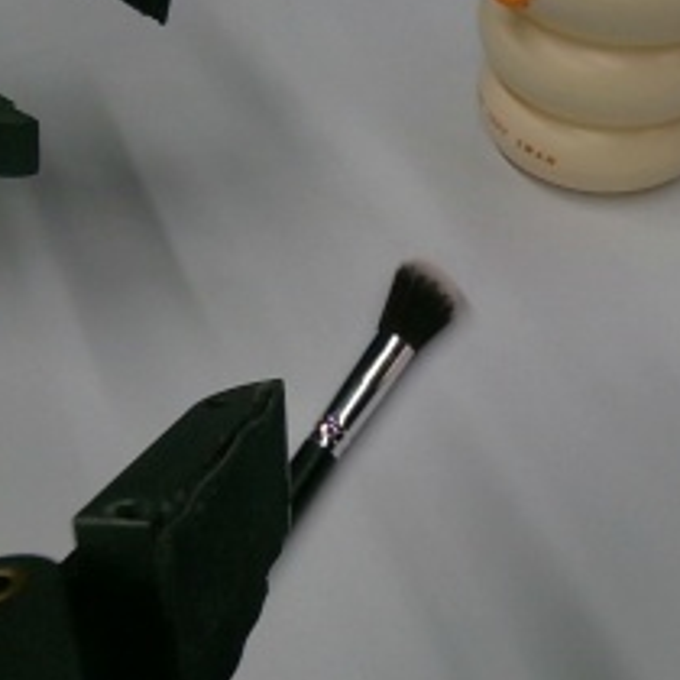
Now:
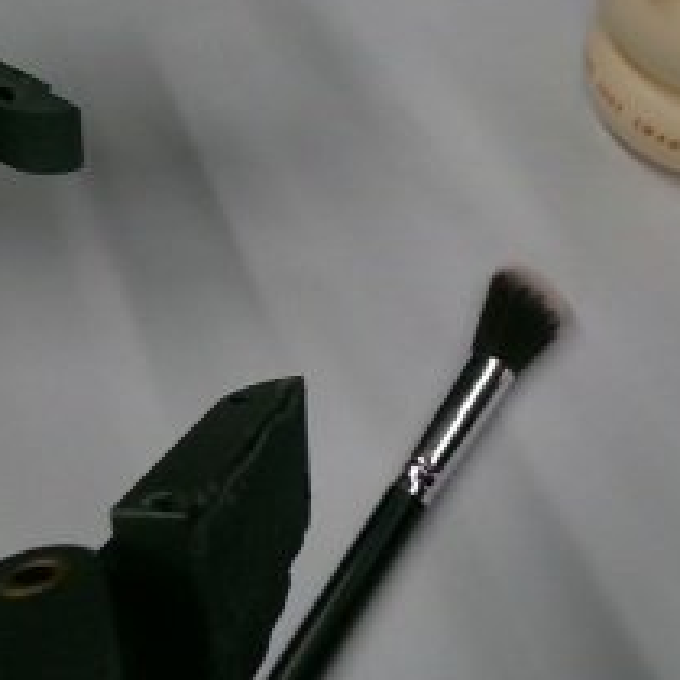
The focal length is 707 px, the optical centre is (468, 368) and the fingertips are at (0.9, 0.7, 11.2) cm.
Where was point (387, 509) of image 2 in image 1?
[299, 461]
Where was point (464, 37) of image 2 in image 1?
[377, 80]
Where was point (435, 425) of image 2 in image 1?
[344, 391]
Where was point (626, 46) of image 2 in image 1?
[508, 82]
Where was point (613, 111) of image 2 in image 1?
[500, 134]
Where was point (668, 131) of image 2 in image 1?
[545, 148]
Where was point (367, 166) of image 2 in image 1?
[290, 186]
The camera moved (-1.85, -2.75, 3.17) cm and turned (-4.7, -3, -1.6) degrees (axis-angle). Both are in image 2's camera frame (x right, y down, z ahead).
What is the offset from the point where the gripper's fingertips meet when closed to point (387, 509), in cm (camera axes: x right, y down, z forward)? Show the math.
Match in image 1: (299, 461)
Lens distortion: small
Without the rotation = (299, 461) rotated by (4.7, 3, 1.6) degrees = (337, 398)
Disparity in y = 398 - 509 = -111 px
Pixels from centre = 398 - 368 = 30 px
Depth = (focal length * move down - pixels from centre * move ahead) / disparity = (707 * (-2.75) - 30 * 3.17) / (-111) = (-1944.25 - 95.1) / (-111) = -2039.35 / (-111) = 18.4 cm
Right of the camera = (x - centre x) * depth / focal length = (387 - 468) * 18.4 / 707 = -2.1 cm
Down from the camera = (y - centre y) * depth / focal length = (509 - 368) * 18.4 / 707 = 3.7 cm
Offset = (right, down, depth) - fingertips = (-2.1, 3.7, 18.4) - (0.9, 0.7, 11.2) = (-3.0, 3.0, 7.2) cm
Would closing now pinch that exact spot? no
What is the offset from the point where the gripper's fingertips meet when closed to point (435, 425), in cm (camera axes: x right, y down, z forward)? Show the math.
Match in image 1: (344, 391)
Lens distortion: small
Without the rotation = (344, 391) rotated by (4.7, 3, 1.6) degrees = (382, 330)
Disparity in y = 330 - 425 = -95 px
Pixels from centre = 330 - 368 = -38 px
Depth = (focal length * move down - pixels from centre * move ahead) / disparity = (707 * (-2.75) - (-38) * 3.17) / (-95) = (-1944.25 - (-120.46)) / (-95) = -1823.79 / (-95) = 19.2 cm
Right of the camera = (x - centre x) * depth / focal length = (435 - 468) * 19.2 / 707 = -0.9 cm
Down from the camera = (y - centre y) * depth / focal length = (425 - 368) * 19.2 / 707 = 1.5 cm
Offset = (right, down, depth) - fingertips = (-0.9, 1.5, 19.2) - (0.9, 0.7, 11.2) = (-1.8, 0.8, 8.0) cm
Would closing now pinch that exact spot? no
